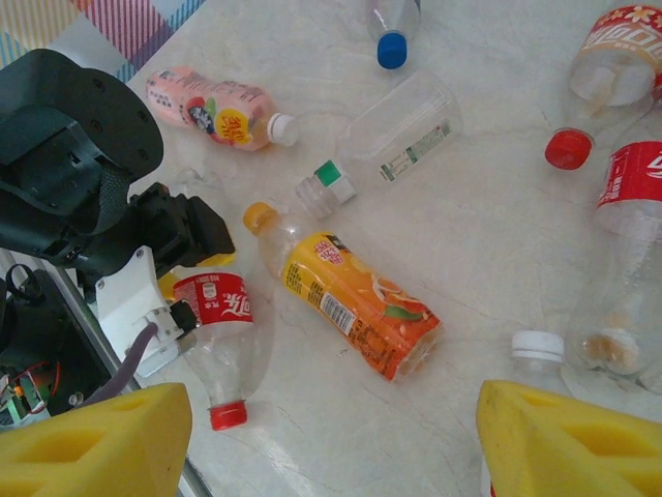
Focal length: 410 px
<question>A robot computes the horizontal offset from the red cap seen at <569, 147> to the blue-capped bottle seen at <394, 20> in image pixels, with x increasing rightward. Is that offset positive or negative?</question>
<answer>negative</answer>
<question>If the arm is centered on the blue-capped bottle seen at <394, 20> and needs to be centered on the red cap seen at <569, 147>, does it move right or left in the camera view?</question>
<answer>right</answer>
